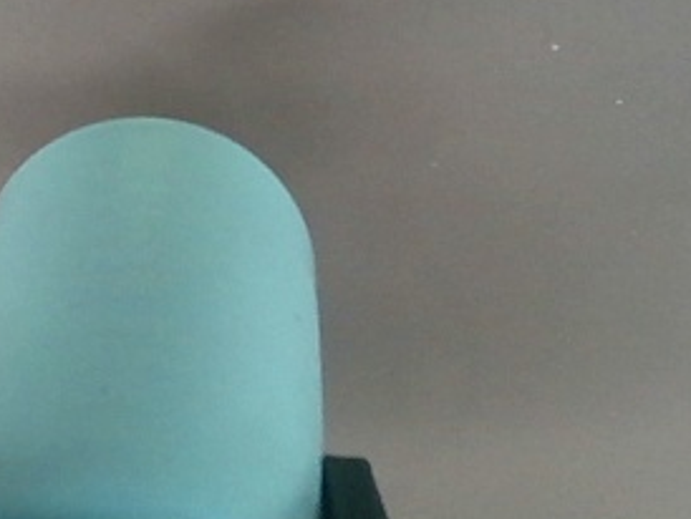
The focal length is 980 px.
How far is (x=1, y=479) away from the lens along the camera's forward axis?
0.411ft

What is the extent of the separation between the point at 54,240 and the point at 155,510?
0.059m

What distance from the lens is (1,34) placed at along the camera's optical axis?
313mm

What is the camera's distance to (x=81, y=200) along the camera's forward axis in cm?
16.8

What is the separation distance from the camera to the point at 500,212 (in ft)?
1.216

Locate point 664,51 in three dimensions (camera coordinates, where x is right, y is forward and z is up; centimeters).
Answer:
(10.7, 34.3, 7.1)

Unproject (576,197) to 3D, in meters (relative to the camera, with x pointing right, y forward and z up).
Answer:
(0.082, 0.370, 0.024)

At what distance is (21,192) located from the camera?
180 millimetres

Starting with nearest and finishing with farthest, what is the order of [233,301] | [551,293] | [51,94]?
1. [233,301]
2. [51,94]
3. [551,293]

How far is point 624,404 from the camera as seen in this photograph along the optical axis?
1.397 ft

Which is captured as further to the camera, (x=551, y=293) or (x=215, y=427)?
(x=551, y=293)

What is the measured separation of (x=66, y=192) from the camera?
170 mm

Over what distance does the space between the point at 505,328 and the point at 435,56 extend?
0.119m

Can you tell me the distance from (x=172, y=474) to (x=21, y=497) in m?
0.019

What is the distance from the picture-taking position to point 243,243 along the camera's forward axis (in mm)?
166

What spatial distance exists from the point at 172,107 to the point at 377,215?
0.086 m

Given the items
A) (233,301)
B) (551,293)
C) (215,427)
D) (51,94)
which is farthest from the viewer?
(551,293)

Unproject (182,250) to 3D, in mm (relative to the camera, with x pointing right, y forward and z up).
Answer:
(-26, 157, 2)

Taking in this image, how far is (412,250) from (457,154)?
42 millimetres

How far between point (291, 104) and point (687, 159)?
0.469ft

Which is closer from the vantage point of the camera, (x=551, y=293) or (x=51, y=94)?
(x=51, y=94)

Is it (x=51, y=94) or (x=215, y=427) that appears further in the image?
(x=51, y=94)

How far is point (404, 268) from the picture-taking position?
14.96 inches
